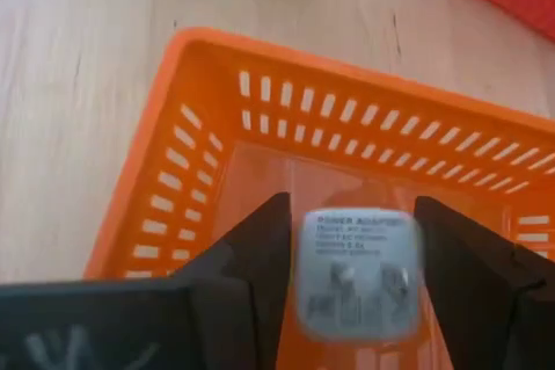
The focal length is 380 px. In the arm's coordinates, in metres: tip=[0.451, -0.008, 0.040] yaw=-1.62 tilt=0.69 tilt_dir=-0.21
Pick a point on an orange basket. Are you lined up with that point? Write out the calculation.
Orange basket: pixel (185, 173)
Where the gripper would land if lowered vertically: (359, 225)
Gap right in the picture ~ -0.053 m
Gap up in the picture ~ 0.017 m
Picture right, in the arm's axes = (cos(yaw), sin(yaw)) = (cos(-1.62), sin(-1.62)) = (-0.049, -0.999)
Picture up, in the arm's axes = (-sin(yaw), cos(yaw)) = (0.999, -0.049)
Move = gap right * picture right + gap up * picture up = -0.053 * (-0.049, -0.999) + 0.017 * (0.999, -0.049) = (0.020, 0.052) m
Goal = tip + move = (0.451, -0.008) + (0.020, 0.052) = (0.471, 0.044) m
Distance to move = sqrt(0.020**2 + 0.052**2) = 0.056 m
Lined up (within 0.02 m)? 0.056 >= 0.02, so no
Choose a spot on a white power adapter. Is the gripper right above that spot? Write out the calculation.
White power adapter: pixel (357, 268)
Where the gripper would land if lowered vertically: (359, 225)
Gap right in the picture ~ -0.003 m
Gap up in the picture ~ -0.013 m
Picture right, in the arm's axes = (cos(yaw), sin(yaw)) = (cos(-1.62), sin(-1.62)) = (-0.049, -0.999)
Picture up, in the arm's axes = (-sin(yaw), cos(yaw)) = (0.999, -0.049)
Move = gap right * picture right + gap up * picture up = -0.003 * (-0.049, -0.999) + (-0.013) * (0.999, -0.049) = (-0.013, 0.004) m
Goal = tip + move = (0.451, -0.008) + (-0.013, 0.004) = (0.438, -0.004) m
Distance to move = sqrt((-0.013)**2 + 0.004**2) = 0.014 m
Lined up (within 0.02 m)? 0.014 < 0.02, so yes
